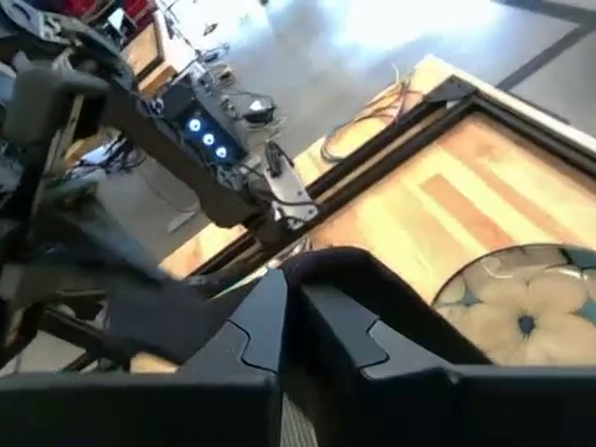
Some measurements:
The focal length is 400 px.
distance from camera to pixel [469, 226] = 527 mm
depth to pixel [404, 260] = 548 mm
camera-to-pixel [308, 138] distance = 2164 mm
